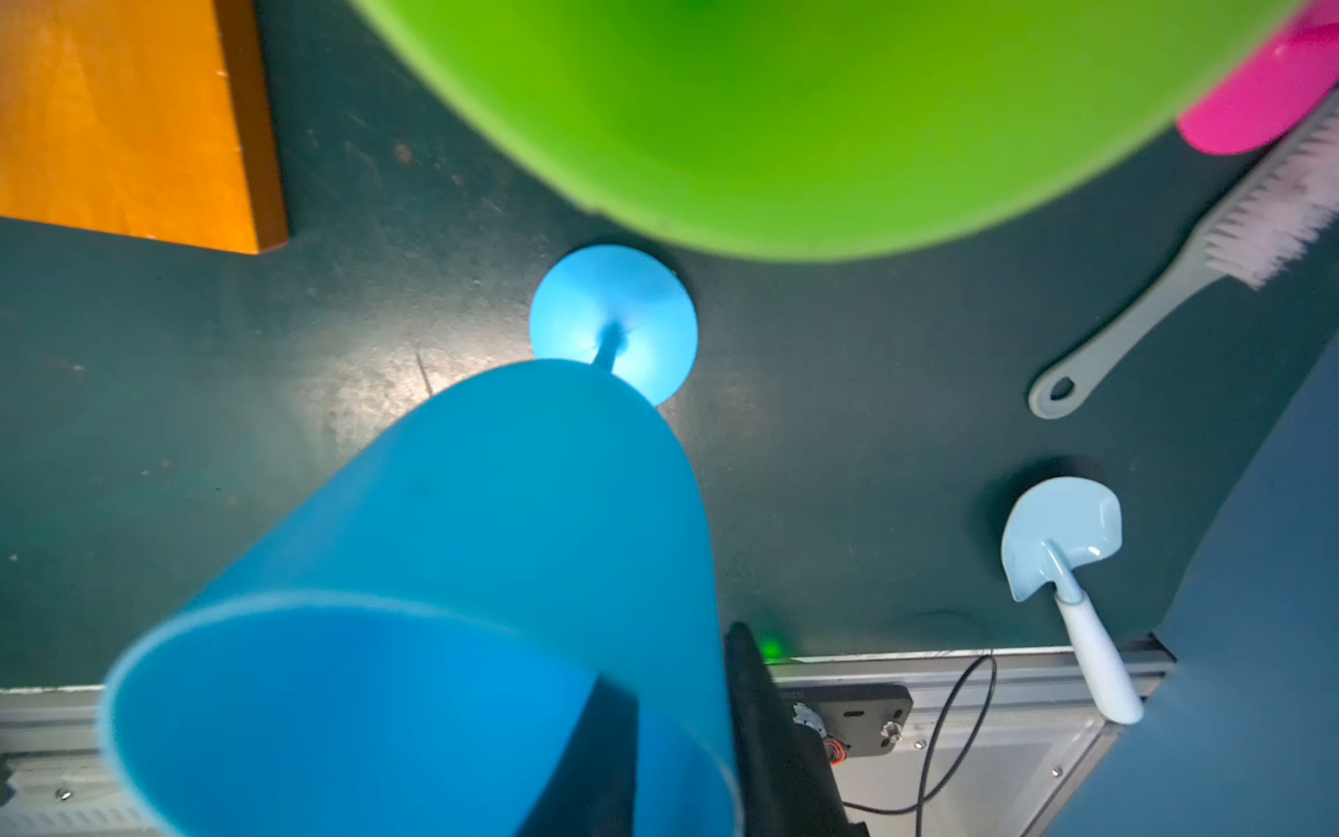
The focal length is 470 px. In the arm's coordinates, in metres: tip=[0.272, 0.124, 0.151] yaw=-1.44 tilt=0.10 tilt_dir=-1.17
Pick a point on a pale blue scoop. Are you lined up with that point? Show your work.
Pale blue scoop: at (1065, 535)
Where the gripper would land: (647, 376)
Gap right in the image ≈ 0.257 m
Gap up in the image ≈ -0.110 m
Image right, in the arm's axes = (cos(yaw), sin(yaw)) = (cos(-1.44), sin(-1.44)) = (0.130, -0.991)
Image up, in the arm's axes = (-sin(yaw), cos(yaw)) = (0.991, 0.130)
Move = gap right · image right + gap up · image up = 0.257 · (0.130, -0.991) + (-0.110) · (0.991, 0.130) = (-0.076, -0.269) m
Target = tip + move = (0.272, 0.124) + (-0.076, -0.269) = (0.196, -0.145) m
Length of the move = √((-0.076)² + (-0.269)²) = 0.280 m
Lined up (within 0.02 m)? 0.280 ≥ 0.02, so no
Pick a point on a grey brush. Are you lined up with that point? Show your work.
Grey brush: at (1190, 284)
Where the gripper would land: (647, 376)
Gap right in the image ≈ 0.265 m
Gap up in the image ≈ 0.035 m
Image right, in the arm's axes = (cos(yaw), sin(yaw)) = (cos(-1.44), sin(-1.44)) = (0.130, -0.991)
Image up, in the arm's axes = (-sin(yaw), cos(yaw)) = (0.991, 0.130)
Move = gap right · image right + gap up · image up = 0.265 · (0.130, -0.991) + 0.035 · (0.991, 0.130) = (0.069, -0.258) m
Target = tip + move = (0.272, 0.124) + (0.069, -0.258) = (0.341, -0.134) m
Length of the move = √(0.069² + (-0.258)²) = 0.267 m
Lined up (within 0.02 m)? 0.267 ≥ 0.02, so no
